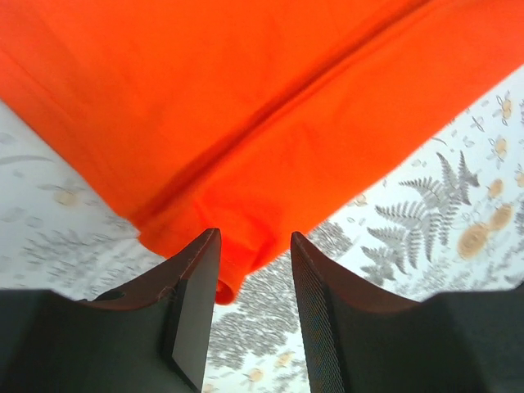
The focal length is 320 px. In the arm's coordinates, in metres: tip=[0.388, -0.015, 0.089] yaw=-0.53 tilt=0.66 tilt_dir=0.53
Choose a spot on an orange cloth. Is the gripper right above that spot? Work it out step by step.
Orange cloth: at (239, 116)
Where the gripper would land: (217, 197)
Gap right in the picture ≈ 0.014 m
Gap up in the picture ≈ 0.051 m
Picture right, in the arm's axes = (cos(yaw), sin(yaw)) = (cos(-0.53), sin(-0.53)) = (0.863, -0.506)
Picture up, in the arm's axes = (-sin(yaw), cos(yaw)) = (0.506, 0.863)
Move = gap right · picture right + gap up · picture up = 0.014 · (0.863, -0.506) + 0.051 · (0.506, 0.863) = (0.038, 0.037) m
Goal = tip + move = (0.388, -0.015) + (0.038, 0.037) = (0.426, 0.022) m
Length of the move = √(0.038² + 0.037²) = 0.053 m
Lined up (within 0.02 m)? 0.053 ≥ 0.02, so no
